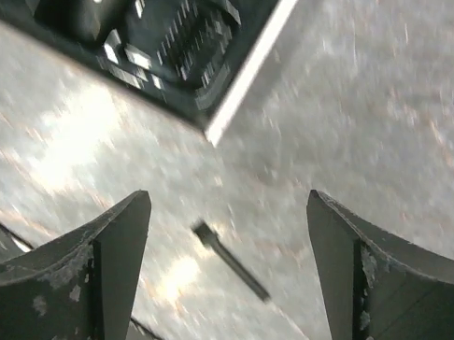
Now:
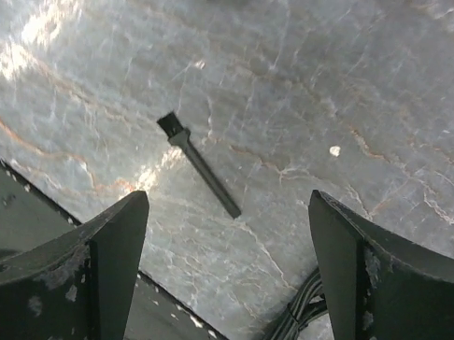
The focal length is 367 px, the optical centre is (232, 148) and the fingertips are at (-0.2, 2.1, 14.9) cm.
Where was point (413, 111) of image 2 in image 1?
[398, 191]
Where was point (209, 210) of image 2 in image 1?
[243, 298]
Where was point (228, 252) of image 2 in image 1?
[266, 335]
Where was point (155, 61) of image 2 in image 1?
[185, 184]
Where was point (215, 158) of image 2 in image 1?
[242, 253]
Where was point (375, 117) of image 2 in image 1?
[367, 200]
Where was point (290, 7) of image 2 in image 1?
[280, 130]
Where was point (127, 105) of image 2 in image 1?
[167, 220]
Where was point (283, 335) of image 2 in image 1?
out of view
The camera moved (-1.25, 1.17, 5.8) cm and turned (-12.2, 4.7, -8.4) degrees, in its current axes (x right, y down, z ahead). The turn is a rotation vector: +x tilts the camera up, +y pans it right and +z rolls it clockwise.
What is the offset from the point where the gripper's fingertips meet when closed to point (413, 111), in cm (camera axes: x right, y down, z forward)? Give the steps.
Same point in image 1: (398, 191)
Lens distortion: small
Corrected for the turn = (398, 191) rotated by (12.2, -4.7, 8.4) degrees = (360, 133)
Parallax in x = 360 - 413 = -53 px
Pixels from centre = 360 - 232 = 128 px
Depth = (focal length × move right - pixels from centre × move ahead) / parallax = (367 × (-1.25) - 128 × 5.8) / (-53) = (-458.75 - 742.4) / (-53) = -1201.15 / (-53) = 22.7 cm
Right of the camera = (x - centre x) × depth / focal length = (413 - 232) × 22.7 / 367 = 11.2 cm
Down from the camera = (y - centre y) × depth / focal length = (111 - 148) × 22.7 / 367 = -2.3 cm
From the fingertips = (right, down, depth) - fingertips = (11.2, -2.3, 22.7) - (-0.2, 2.1, 14.9) = (11.4, -4.4, 7.8) cm
Between the fingers? no
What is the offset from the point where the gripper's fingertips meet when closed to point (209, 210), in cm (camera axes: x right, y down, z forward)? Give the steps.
Same point in image 1: (243, 298)
Lens distortion: small
Corrected for the turn = (243, 298) rotated by (12.2, -4.7, 8.4) degrees = (198, 211)
Parallax in x = 198 - 209 = -11 px
Pixels from centre = 198 - 232 = -34 px
Depth = (focal length × move right - pixels from centre × move ahead) / parallax = (367 × (-1.25) - (-34) × 5.8) / (-11) = (-458.75 - (-197.2)) / (-11) = -261.55 / (-11) = 23.8 cm
Right of the camera = (x - centre x) × depth / focal length = (209 - 232) × 23.8 / 367 = -1.5 cm
Down from the camera = (y - centre y) × depth / focal length = (210 - 148) × 23.8 / 367 = 4.0 cm
From the fingertips = (right, down, depth) - fingertips = (-1.5, 4.0, 23.8) - (-0.2, 2.1, 14.9) = (-1.3, 1.9, 8.9) cm
Between the fingers? no
